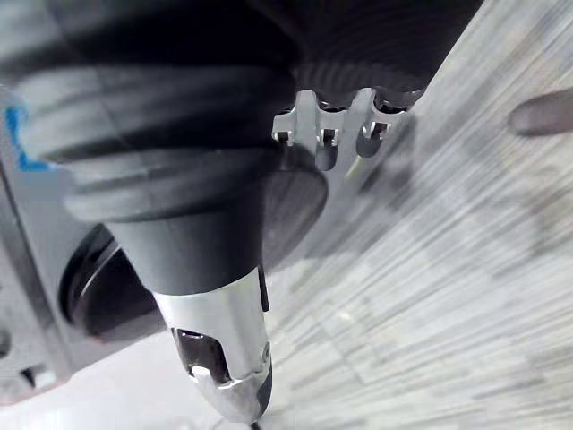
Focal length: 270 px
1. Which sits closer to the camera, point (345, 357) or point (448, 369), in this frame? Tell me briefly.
Should be point (448, 369).
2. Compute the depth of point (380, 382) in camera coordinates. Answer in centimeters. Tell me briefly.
About 89.6 cm from the camera.
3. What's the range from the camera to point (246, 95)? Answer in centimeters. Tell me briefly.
Somewhere near 4.7 cm.
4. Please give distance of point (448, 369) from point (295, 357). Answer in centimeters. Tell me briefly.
About 64.5 cm.
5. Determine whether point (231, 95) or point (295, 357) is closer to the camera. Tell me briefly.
Going with point (231, 95).
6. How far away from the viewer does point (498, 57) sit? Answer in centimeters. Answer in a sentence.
I'd say 48.5 cm.
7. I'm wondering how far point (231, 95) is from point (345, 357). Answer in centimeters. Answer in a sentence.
My estimate is 109.1 cm.
